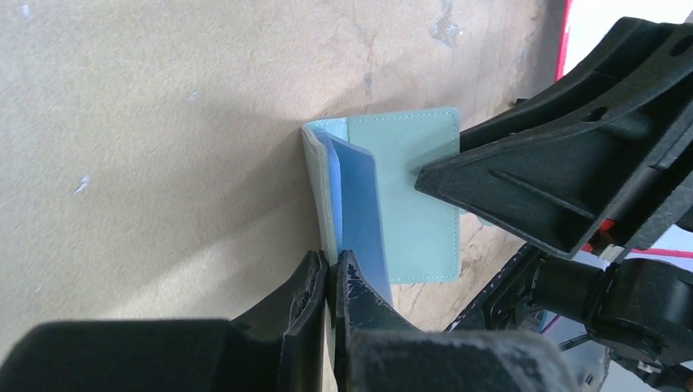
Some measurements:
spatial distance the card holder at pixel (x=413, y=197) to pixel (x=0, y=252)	6.6 inches
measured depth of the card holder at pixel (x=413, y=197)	7.3 inches
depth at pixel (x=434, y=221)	7.5 inches
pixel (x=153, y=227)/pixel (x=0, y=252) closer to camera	pixel (x=0, y=252)
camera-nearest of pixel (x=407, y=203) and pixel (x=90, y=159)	pixel (x=90, y=159)
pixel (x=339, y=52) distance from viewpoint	7.6 inches
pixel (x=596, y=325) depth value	13.1 inches
